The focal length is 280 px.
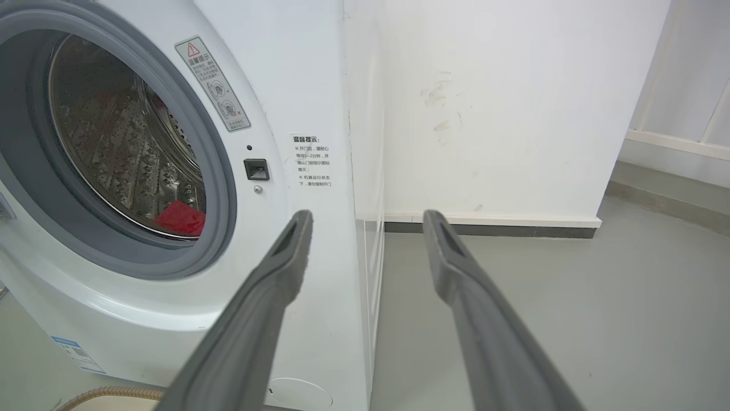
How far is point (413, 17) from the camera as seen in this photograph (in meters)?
0.689

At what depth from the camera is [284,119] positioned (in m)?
0.233

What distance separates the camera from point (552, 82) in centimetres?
70.7

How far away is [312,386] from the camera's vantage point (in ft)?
1.450

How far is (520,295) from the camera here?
724 mm

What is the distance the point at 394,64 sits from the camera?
2.455 ft

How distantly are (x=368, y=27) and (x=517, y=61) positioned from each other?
547 millimetres

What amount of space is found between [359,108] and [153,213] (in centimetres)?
56.7

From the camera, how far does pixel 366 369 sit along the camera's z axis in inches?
16.80

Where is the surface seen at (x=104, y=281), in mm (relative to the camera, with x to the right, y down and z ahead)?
(-393, 121, 414)

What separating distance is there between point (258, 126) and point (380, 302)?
0.596 metres

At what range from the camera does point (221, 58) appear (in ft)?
0.767

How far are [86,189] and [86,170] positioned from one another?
32 millimetres

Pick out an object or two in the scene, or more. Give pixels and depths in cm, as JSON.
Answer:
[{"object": "white wall", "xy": [501, 103], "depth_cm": 75.2}]

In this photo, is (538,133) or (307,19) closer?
(307,19)

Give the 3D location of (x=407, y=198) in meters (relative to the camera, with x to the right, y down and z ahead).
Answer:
(0.148, -0.012, 0.939)

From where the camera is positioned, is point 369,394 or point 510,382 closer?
point 510,382

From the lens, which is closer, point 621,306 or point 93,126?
point 93,126
